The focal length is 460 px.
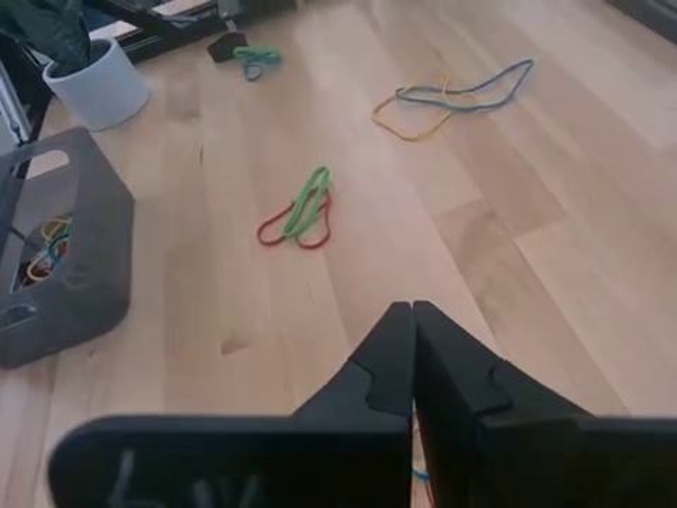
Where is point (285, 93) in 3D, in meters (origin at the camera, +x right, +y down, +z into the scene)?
(-0.061, -0.187, 0.538)

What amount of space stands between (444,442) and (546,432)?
34 mm

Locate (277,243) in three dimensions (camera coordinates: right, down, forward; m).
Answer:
(-0.052, -0.009, 0.396)

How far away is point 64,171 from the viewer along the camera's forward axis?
1.531ft

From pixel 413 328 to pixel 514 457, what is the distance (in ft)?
0.14

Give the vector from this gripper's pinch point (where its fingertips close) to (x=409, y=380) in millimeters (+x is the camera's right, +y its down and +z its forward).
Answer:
(-5, 1, -40)

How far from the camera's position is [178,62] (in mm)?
661

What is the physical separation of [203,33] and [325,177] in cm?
40.3

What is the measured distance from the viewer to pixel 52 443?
33.4 cm

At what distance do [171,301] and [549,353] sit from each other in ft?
0.95

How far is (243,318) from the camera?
35.6 cm

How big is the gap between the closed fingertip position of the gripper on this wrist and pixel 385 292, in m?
0.23

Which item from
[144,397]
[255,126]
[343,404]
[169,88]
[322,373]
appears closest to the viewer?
[343,404]

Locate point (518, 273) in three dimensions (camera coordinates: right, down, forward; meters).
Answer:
(0.127, 0.013, 0.317)

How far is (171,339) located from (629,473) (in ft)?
1.20

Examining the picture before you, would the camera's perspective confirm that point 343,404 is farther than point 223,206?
No

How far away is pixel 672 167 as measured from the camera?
1.107 feet

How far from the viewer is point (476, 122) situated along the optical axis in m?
0.42

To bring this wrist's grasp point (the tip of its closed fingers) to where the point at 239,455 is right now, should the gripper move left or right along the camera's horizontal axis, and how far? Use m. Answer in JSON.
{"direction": "left", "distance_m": 0.023}

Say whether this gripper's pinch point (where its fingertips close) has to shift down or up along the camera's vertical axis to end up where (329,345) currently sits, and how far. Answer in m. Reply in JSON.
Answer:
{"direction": "down", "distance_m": 0.045}

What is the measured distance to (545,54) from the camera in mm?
462

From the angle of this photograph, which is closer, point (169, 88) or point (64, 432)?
point (64, 432)

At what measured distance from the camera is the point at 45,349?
379mm

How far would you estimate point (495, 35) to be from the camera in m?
0.51

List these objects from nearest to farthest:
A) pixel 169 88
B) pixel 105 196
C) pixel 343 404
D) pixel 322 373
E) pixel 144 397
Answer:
pixel 343 404
pixel 322 373
pixel 144 397
pixel 105 196
pixel 169 88

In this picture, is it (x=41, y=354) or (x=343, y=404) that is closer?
(x=343, y=404)

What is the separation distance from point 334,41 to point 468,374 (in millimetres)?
594
